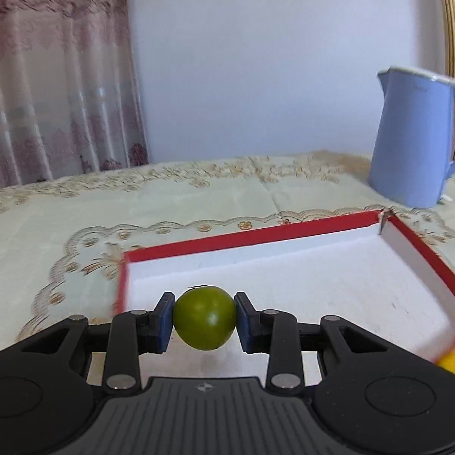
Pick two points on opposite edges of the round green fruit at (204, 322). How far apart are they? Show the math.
Real span ≈ 3.2 cm
Edge pixels: (204, 285), (204, 350)
Apparent span = 350 - 285 = 65 px
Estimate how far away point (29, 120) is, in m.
0.733
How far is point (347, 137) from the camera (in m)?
1.044
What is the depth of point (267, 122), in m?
1.094
